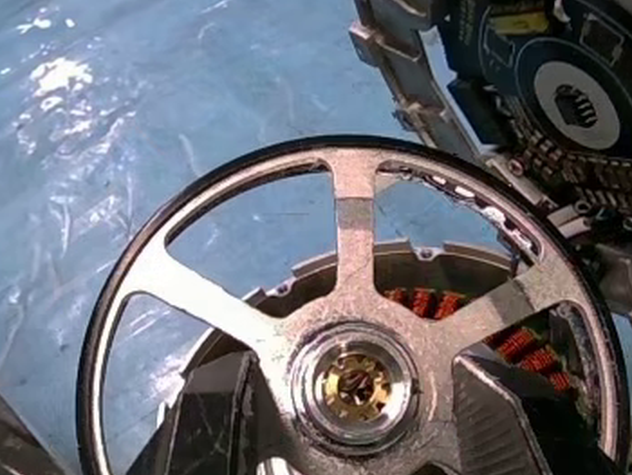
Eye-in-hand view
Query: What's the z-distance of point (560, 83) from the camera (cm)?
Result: 11.1 cm
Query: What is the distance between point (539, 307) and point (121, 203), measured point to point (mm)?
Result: 205 mm
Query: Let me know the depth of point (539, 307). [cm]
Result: 10.5 cm
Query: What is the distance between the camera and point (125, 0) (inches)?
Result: 17.1 in
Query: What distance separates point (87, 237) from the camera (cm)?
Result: 26.8 cm
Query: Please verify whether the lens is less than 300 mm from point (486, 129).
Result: Yes
